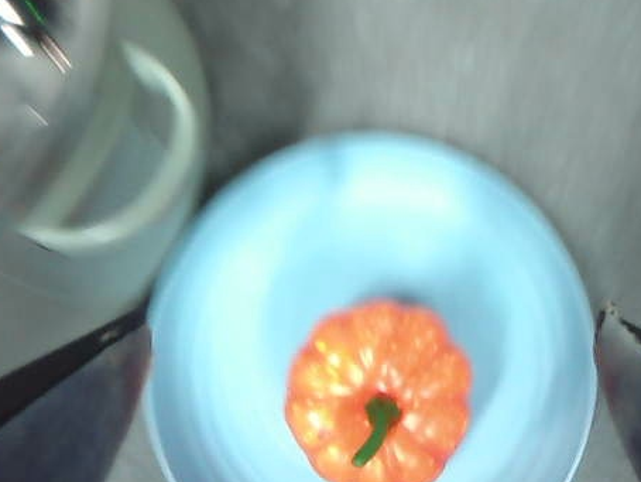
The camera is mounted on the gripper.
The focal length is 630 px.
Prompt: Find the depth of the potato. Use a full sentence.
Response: I don't see a potato.

Prompt: Find the pumpkin and give the pixel.
Response: [379, 412]

Prompt: What's the camera's distance to pixel [572, 33]? Use a full sentence.
Response: The camera is separated from pixel [572, 33] by 13.1in.

Prompt: From the viewpoint of this shot, is pixel [589, 274] under 8.7in away?
Response: no

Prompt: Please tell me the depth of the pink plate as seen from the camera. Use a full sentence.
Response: I can't spot any pink plate.

Prompt: Give the depth of the plate at pixel [364, 221] relative to the camera. Use a full sentence.
Response: The z-distance from the camera to the plate at pixel [364, 221] is 12.6in.

